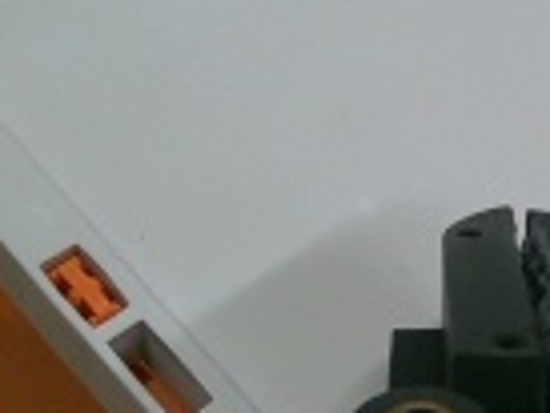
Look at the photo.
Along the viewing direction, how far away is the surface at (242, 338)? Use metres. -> 0.10 metres
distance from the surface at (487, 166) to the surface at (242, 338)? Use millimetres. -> 45 millimetres
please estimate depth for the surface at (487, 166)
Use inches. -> 5 inches
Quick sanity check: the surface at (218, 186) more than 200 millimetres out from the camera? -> No
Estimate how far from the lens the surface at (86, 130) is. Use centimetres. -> 12 centimetres
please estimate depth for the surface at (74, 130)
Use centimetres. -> 12 centimetres
